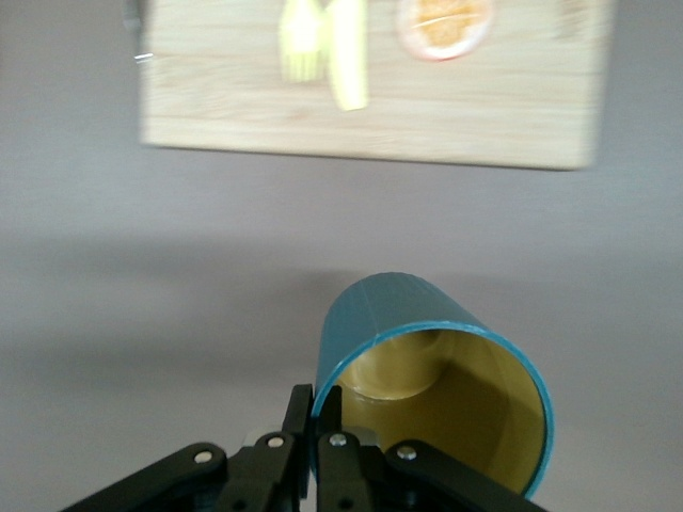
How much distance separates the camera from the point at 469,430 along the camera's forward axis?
0.181 metres

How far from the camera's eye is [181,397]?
1.139 ft

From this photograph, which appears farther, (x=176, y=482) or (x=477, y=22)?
(x=477, y=22)

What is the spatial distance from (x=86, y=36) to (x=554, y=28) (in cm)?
35.2

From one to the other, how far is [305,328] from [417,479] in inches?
9.30

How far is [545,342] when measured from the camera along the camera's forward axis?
12.45 inches

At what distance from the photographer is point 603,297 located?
309mm

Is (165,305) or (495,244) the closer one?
(495,244)

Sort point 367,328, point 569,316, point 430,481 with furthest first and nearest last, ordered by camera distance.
1. point 569,316
2. point 367,328
3. point 430,481

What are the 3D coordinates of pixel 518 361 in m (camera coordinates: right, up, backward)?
(0.064, -0.038, -0.151)

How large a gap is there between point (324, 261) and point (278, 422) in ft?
0.464

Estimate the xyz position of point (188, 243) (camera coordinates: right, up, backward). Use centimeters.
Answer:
(-12.6, 1.1, -33.4)

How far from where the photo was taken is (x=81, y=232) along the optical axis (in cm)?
34.2

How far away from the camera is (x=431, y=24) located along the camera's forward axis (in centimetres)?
28.2

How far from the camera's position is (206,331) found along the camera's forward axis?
340mm

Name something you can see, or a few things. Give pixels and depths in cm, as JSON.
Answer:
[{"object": "cup", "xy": [432, 396], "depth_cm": 21.2}]

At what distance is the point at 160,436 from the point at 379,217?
26.4 centimetres

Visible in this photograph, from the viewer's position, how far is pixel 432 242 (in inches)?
12.43
